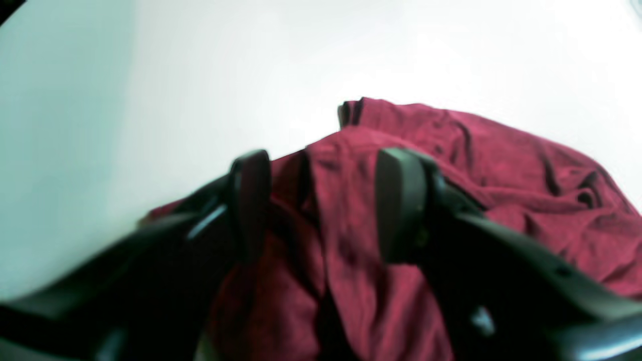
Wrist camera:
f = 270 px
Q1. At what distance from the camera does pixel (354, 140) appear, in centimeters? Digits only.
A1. 18.2

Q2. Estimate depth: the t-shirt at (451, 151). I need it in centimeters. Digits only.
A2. 20.7

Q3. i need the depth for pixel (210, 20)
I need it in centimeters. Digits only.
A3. 17.6

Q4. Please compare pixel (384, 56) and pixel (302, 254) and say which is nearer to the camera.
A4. pixel (302, 254)

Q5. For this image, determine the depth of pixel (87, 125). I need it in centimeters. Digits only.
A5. 14.7

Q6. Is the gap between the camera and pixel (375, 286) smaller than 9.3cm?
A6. No

